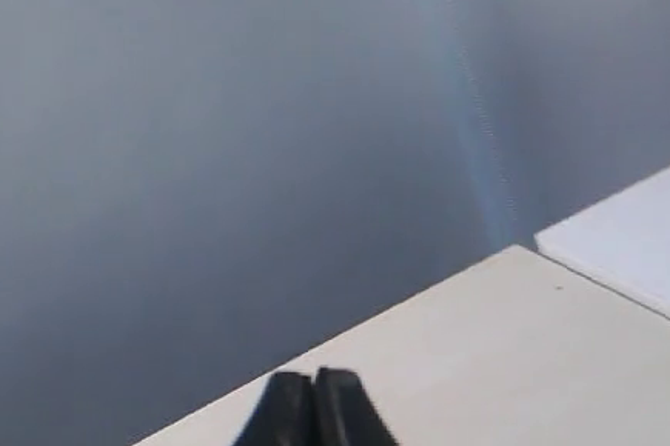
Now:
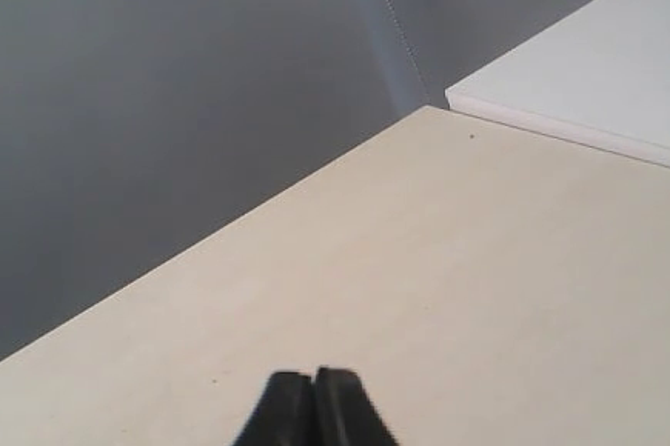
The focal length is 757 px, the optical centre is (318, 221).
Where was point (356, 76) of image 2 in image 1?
[448, 196]
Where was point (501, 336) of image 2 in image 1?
out of view
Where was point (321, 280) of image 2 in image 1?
[410, 417]
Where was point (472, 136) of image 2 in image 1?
[558, 288]
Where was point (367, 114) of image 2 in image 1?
[455, 232]
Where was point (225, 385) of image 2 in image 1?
out of view
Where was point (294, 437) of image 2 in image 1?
on the gripper
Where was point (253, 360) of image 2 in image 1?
out of view
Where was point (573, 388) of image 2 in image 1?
out of view
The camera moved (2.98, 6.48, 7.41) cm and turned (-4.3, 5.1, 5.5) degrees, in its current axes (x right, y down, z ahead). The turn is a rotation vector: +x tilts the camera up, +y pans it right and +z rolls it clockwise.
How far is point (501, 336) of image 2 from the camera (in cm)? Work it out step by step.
In image 1: out of view, so can't triangulate
Depth by eye ≈ 43.4 cm
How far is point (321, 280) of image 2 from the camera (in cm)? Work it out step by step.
In image 1: (410, 417)
Lens distortion: small
Without the rotation = (410, 417) rotated by (4.3, -5.1, -5.5) degrees = (357, 350)
Parallax in y = 350 − 280 = 70 px
Pixels from centre = 350 − 221 = 129 px
Depth = (focal length × move down − pixels from centre × move ahead) ÷ parallax = (757 × 6.48 − 129 × 7.41) ÷ 70 = (4905.36 − 955.89) ÷ 70 = 3949.47 ÷ 70 = 56.4 cm
